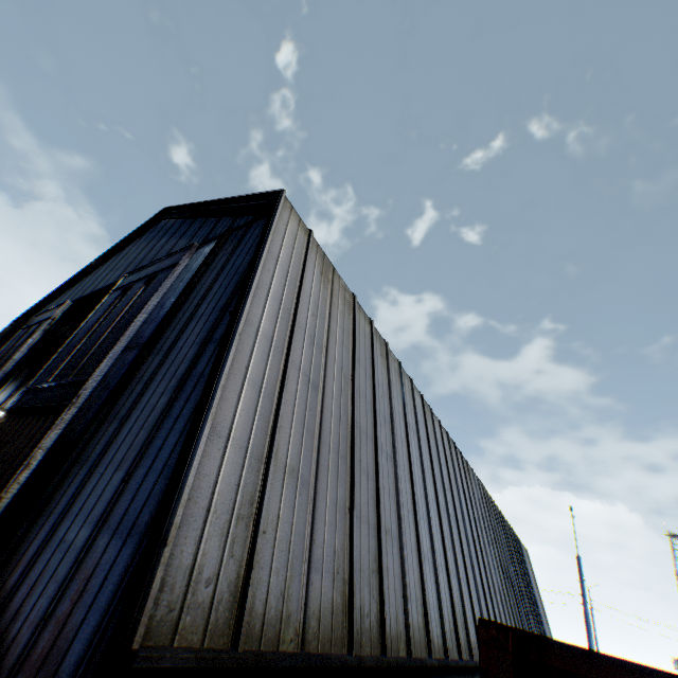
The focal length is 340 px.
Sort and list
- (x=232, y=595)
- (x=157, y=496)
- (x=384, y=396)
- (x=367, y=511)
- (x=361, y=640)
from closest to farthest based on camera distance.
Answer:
(x=232, y=595) < (x=157, y=496) < (x=361, y=640) < (x=367, y=511) < (x=384, y=396)

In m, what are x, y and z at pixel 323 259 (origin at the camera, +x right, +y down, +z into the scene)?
(-0.49, -2.57, 10.91)

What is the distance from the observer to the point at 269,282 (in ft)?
24.6

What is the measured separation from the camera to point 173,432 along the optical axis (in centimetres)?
560

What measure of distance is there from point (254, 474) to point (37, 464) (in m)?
5.71

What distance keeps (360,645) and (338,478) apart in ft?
9.58

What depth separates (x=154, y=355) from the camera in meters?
7.97

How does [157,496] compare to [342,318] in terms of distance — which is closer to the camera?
[157,496]

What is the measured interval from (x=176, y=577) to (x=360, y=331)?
9.02 m

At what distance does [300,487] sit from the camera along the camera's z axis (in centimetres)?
621

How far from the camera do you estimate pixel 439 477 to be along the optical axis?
49.5 feet

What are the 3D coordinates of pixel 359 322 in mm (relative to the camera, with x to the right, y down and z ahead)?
(737, -586, 12094)

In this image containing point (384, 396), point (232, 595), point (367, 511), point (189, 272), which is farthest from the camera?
point (384, 396)

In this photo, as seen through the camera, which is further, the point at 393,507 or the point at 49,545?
the point at 393,507

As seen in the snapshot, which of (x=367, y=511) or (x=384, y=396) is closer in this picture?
(x=367, y=511)

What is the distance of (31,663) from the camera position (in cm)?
409

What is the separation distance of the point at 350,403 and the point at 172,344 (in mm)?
4682

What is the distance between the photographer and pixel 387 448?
10.6 meters

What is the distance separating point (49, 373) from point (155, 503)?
917 cm

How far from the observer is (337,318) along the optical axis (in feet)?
34.0

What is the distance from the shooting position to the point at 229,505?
15.4 ft

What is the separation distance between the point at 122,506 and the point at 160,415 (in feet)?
5.08

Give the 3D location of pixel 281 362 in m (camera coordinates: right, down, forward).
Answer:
(-1.18, 0.49, 6.93)
